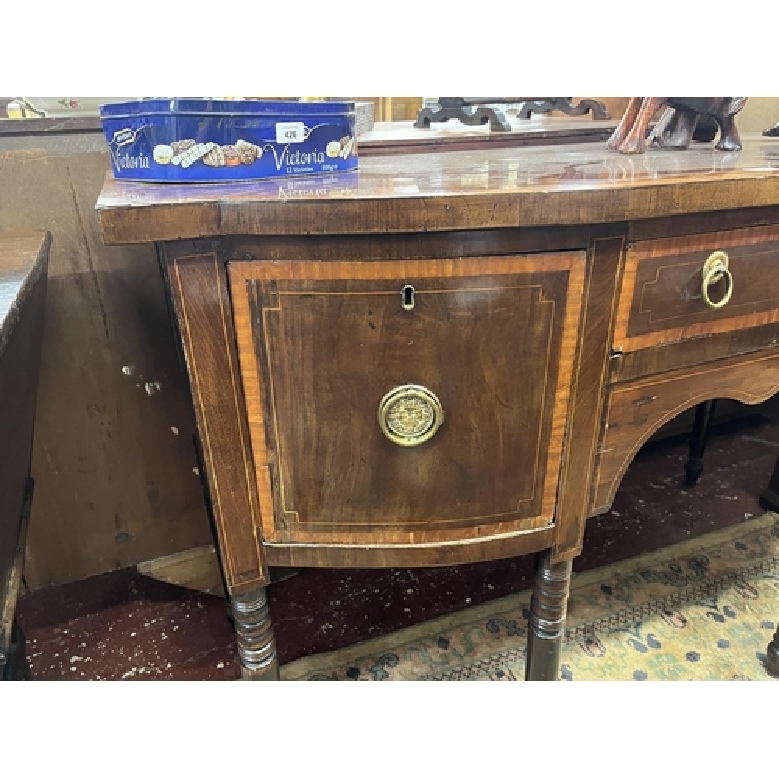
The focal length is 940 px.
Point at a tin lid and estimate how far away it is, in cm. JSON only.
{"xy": [222, 108], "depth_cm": 104.7}
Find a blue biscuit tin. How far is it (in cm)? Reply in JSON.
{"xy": [228, 139], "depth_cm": 106.3}
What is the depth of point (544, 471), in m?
1.17
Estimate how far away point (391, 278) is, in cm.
102.8
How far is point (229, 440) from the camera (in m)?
1.10
